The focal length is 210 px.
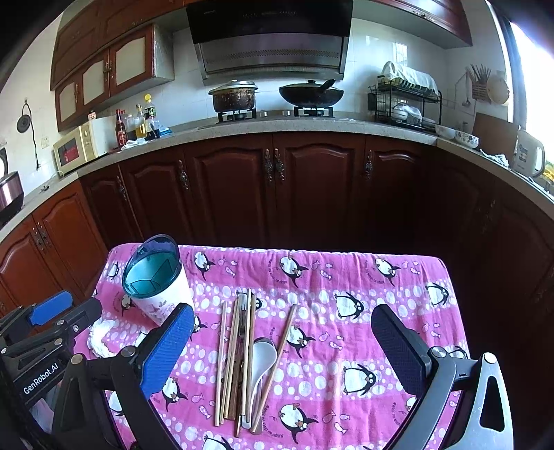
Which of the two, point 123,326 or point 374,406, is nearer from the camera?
point 374,406

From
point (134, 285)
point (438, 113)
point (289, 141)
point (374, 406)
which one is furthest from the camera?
point (438, 113)

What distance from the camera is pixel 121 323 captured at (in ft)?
1.14

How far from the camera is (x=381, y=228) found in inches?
41.69

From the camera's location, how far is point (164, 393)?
244mm

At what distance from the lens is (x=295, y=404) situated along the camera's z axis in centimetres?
24.0

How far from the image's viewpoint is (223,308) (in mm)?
384

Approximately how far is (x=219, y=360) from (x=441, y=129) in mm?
1512

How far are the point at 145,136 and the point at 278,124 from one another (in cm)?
81.1

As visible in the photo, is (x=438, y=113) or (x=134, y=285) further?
(x=438, y=113)

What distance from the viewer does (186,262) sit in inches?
17.71

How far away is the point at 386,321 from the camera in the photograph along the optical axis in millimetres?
90

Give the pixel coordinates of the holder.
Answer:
(155,287)

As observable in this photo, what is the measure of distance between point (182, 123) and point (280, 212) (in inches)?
39.05

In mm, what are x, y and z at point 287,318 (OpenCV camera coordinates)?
(15, 131, 368)

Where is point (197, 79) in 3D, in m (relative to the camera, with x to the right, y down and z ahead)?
(-0.540, -1.104, 1.021)

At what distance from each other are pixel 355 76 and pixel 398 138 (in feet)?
2.18

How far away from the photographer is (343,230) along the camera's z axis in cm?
106.8
